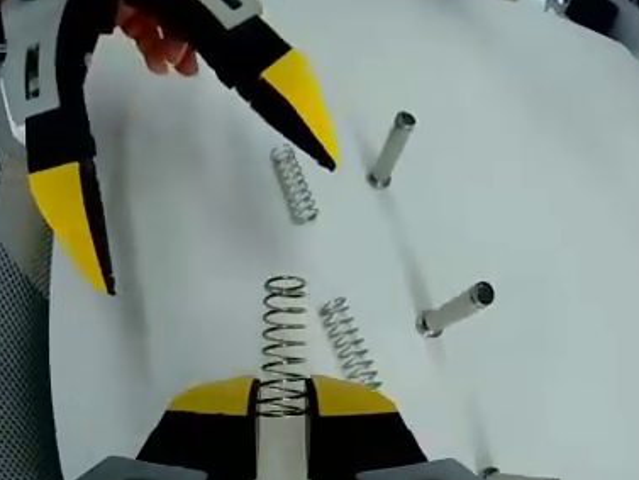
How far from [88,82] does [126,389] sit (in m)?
0.26

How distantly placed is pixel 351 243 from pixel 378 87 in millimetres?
154

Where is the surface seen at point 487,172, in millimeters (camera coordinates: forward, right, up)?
(260, 134, 51)

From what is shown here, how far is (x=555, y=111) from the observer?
13.01 inches

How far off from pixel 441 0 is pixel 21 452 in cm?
65.0

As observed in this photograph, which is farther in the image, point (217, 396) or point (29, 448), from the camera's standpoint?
point (29, 448)

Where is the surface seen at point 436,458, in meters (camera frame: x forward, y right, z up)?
(0.161, 0.067, -0.117)

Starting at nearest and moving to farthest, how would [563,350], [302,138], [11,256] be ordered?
[302,138]
[11,256]
[563,350]

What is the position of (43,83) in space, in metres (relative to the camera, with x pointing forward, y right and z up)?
(0.090, -0.096, 0.055)

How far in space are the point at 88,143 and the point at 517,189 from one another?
0.29 meters

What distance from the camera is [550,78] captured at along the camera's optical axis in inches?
14.44

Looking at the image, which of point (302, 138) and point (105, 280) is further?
point (302, 138)

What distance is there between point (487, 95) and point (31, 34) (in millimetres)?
363

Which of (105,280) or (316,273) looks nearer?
(105,280)

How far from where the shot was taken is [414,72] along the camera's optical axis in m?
0.31

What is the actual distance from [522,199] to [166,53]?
26.9 cm

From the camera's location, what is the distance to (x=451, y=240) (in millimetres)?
224

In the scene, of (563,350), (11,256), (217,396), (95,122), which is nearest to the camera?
(217,396)

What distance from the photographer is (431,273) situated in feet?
0.69

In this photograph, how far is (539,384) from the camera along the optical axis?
18.7 cm

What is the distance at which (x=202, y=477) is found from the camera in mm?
53

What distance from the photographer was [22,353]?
0.511ft

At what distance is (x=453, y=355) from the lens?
0.619ft
